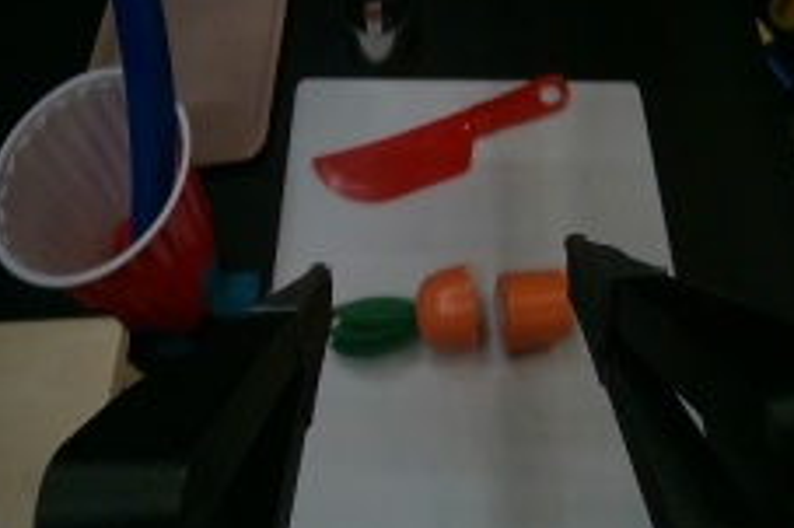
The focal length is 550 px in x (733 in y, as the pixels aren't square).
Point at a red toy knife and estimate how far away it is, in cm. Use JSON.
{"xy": [438, 134], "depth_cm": 38.8}
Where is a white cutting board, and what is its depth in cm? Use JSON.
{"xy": [477, 491], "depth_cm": 30.2}
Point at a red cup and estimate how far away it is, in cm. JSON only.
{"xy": [89, 187], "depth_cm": 30.6}
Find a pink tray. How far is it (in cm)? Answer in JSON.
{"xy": [208, 5], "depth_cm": 43.1}
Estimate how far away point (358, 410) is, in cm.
31.7
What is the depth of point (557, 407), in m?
0.320
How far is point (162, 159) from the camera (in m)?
0.275
